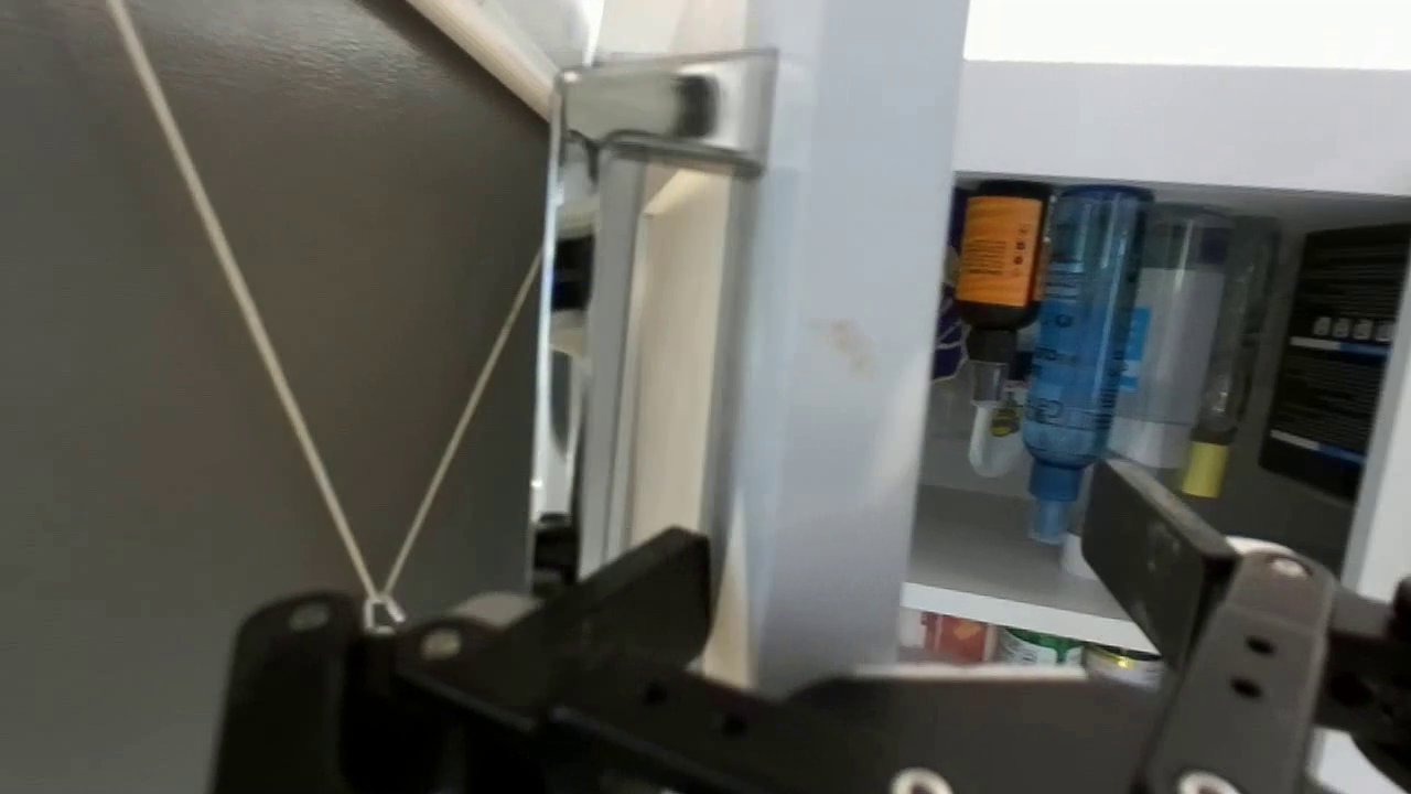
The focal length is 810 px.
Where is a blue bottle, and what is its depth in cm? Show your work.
Position in the image: (1099, 211)
Opposite edges: (1034, 356), (1121, 371)
Span in pixels = √((1121 - 1034)² + (371 - 356)²) = 88 px
Physical span ≈ 4.8 cm
Distance from the camera = focal length · physical span / span in pixels = 810 · 4.8 / 88 = 44.2 cm
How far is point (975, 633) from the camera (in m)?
0.52
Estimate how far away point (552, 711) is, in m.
0.09
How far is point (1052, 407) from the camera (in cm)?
45.1
